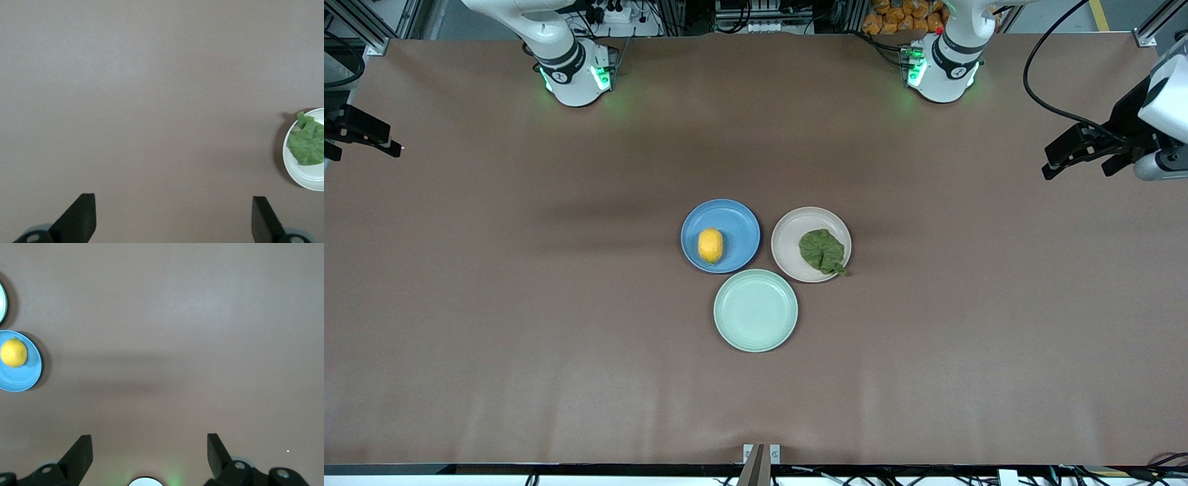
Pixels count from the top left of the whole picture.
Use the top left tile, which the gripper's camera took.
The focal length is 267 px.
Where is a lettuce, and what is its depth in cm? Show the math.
Position in the image: (310, 141)
Endpoints: (301, 165), (318, 123)
Size in pixels = sqrt((318 - 301)^2 + (165 - 123)^2) = 45 px
Actual size ≈ 10.6 cm
Distance from the camera = focal length * actual size / size in pixels = 267 * 10.6 / 45 = 62.9 cm
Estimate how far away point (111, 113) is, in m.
0.61
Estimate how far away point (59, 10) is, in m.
0.59
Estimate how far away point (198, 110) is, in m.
0.62
